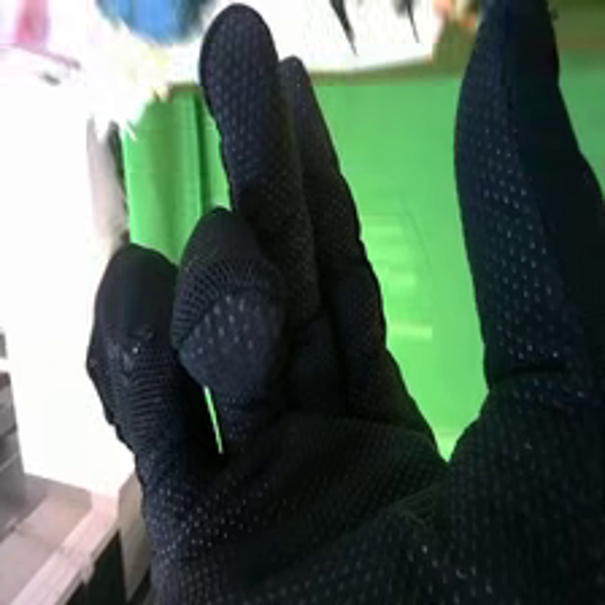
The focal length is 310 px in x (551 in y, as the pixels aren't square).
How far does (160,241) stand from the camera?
3.188 feet

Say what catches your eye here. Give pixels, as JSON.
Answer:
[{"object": "blue flower", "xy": [152, 14]}]
